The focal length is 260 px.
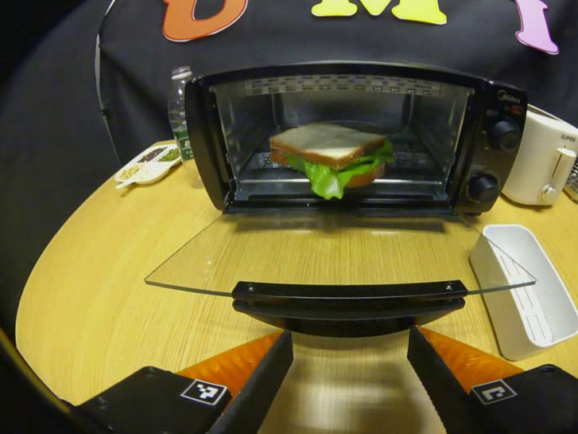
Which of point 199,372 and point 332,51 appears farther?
point 332,51

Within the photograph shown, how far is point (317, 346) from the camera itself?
0.562 ft

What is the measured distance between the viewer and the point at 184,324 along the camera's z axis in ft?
0.664

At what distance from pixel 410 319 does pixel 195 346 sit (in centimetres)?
17.7

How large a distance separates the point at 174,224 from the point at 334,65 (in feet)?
0.926

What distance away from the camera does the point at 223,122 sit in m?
0.245

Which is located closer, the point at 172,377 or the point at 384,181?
the point at 172,377

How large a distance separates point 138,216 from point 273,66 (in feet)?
1.025

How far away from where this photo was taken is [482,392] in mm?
46

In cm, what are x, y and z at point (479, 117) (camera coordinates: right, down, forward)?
(16.0, -10.5, 16.1)

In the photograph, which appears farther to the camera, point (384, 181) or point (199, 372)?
point (384, 181)

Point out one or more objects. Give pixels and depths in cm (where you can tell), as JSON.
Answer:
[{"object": "open oven", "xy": [357, 136], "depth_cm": 25.9}, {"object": "white toaster", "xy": [544, 156], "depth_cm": 18.8}, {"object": "small dish", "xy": [149, 162], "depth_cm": 46.2}, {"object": "desk", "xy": [87, 291]}, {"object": "sandwich", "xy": [331, 154], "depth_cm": 23.1}, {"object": "white tray", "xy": [524, 291], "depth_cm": 14.8}]

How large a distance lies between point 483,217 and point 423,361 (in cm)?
24.6

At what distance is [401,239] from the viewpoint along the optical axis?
244 millimetres

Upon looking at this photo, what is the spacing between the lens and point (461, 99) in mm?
169

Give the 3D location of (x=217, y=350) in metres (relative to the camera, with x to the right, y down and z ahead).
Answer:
(-0.068, 0.122, 0.180)

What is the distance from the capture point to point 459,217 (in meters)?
0.252

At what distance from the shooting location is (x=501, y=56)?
1.142ft
